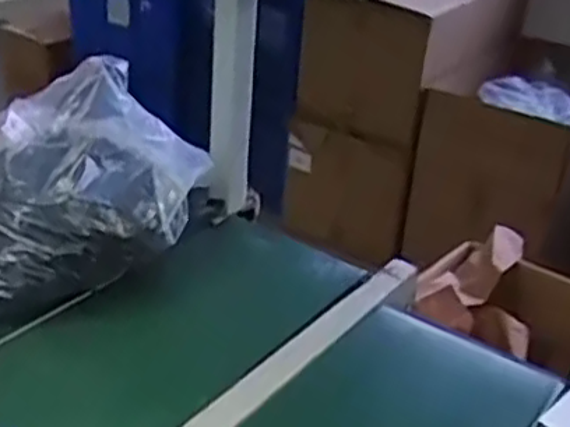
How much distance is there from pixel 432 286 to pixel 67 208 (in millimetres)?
713

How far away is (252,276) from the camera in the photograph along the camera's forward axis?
3.859 feet

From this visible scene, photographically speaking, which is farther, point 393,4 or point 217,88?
point 393,4

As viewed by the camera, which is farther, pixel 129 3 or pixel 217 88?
pixel 129 3

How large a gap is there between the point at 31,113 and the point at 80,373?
0.368 m

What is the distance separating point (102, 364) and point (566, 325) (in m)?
0.907

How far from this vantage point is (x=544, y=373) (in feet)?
3.000

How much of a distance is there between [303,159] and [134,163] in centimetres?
113.6

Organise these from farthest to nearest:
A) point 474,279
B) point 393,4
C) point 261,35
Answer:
1. point 261,35
2. point 393,4
3. point 474,279

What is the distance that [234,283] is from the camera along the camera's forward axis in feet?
3.865

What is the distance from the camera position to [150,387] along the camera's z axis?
1.192 m

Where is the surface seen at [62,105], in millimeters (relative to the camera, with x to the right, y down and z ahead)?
(-301, -146, 1085)

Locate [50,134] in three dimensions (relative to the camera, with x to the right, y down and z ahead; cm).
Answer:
(-31.0, -10.5, 106.4)

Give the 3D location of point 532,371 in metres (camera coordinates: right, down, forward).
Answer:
(0.278, 0.178, 0.920)

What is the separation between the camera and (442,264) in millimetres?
1440

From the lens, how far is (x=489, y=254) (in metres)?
1.500

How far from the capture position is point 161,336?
1.175 meters

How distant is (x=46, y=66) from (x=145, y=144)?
156.1cm

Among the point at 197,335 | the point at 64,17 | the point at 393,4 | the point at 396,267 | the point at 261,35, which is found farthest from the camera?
the point at 64,17

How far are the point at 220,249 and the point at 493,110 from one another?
1053 mm

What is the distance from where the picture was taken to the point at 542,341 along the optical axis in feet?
5.357

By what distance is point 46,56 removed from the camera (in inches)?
98.02
